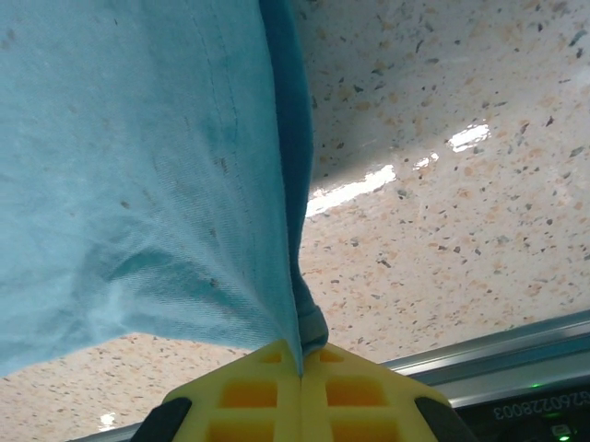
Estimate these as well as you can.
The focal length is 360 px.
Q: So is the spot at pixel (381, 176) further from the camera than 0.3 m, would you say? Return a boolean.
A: False
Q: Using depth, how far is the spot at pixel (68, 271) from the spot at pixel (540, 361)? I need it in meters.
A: 0.215 m.
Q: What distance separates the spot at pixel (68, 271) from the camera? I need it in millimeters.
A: 151 mm.
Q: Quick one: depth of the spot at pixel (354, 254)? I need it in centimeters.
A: 14.0 cm.
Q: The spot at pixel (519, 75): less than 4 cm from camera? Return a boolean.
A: False
